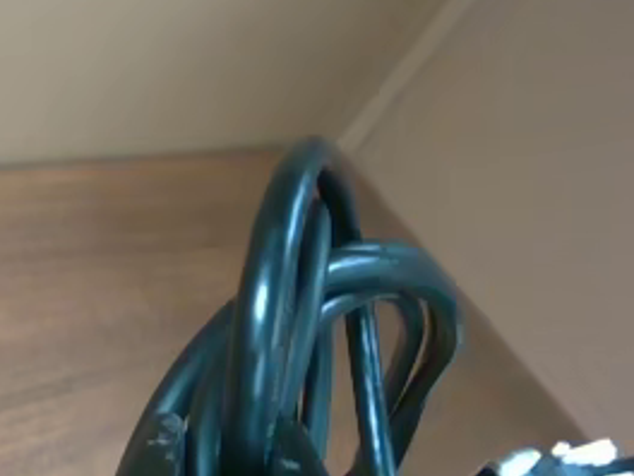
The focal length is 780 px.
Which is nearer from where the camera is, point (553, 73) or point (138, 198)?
point (138, 198)

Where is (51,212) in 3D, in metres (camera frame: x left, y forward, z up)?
(0.245, 0.697, 0.023)

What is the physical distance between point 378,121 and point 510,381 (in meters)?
0.364

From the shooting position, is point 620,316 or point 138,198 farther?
point 620,316

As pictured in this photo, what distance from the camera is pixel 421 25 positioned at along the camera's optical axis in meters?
0.977

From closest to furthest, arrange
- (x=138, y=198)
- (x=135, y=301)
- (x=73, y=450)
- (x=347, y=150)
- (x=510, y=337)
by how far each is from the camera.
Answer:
1. (x=73, y=450)
2. (x=135, y=301)
3. (x=138, y=198)
4. (x=510, y=337)
5. (x=347, y=150)

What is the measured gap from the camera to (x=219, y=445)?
0.307 feet

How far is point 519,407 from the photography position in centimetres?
89.7

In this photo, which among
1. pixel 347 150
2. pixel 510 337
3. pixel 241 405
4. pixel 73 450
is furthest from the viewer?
pixel 347 150

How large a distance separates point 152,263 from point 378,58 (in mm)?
432

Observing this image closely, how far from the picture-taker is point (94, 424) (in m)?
0.575

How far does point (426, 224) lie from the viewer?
102.6 cm

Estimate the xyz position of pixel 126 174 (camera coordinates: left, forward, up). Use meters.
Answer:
(0.200, 0.792, 0.066)

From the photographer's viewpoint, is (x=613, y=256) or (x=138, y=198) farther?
(x=613, y=256)

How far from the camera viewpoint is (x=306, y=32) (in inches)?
33.32

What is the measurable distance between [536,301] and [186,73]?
48.8 cm

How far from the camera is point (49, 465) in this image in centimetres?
53.2

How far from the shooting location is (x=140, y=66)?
2.351ft

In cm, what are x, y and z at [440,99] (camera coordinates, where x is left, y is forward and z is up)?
(-15.2, 98.7, 17.4)

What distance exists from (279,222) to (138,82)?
26.29 inches

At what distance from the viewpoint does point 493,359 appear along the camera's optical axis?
3.079 ft

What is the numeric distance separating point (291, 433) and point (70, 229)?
2.120ft

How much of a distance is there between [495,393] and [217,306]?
34.3 cm
